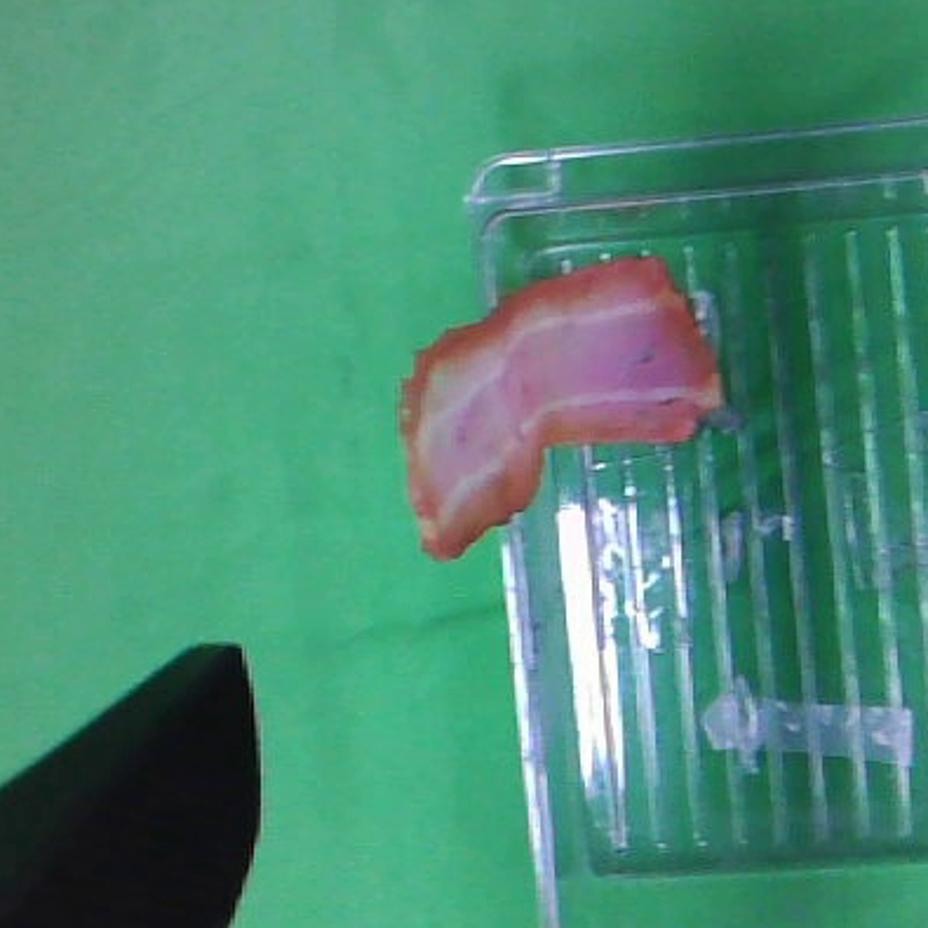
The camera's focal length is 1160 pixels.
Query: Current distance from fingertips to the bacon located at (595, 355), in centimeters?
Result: approximately 19.0 centimeters
